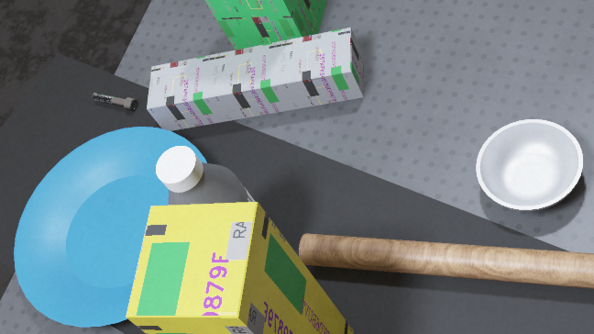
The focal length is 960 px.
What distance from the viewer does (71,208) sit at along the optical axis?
0.88 meters

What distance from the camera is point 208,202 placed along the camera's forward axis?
673 mm

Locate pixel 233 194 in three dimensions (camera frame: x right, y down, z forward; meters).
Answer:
(-0.046, 0.019, 0.686)

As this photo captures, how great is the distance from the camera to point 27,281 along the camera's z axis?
32.80 inches

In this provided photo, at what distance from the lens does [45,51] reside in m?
2.10

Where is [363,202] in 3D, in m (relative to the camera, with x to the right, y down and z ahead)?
(0.055, 0.029, 0.787)

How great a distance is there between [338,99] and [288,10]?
89mm

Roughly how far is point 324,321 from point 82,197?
313 mm

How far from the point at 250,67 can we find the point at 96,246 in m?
0.21

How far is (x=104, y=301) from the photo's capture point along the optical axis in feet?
2.65

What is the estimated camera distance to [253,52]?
33.63 inches

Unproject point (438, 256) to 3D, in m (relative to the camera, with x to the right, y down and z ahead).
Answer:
(0.105, 0.066, 0.713)

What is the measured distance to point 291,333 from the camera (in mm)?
604

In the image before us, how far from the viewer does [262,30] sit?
86.6 centimetres

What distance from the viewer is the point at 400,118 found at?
81.9 cm
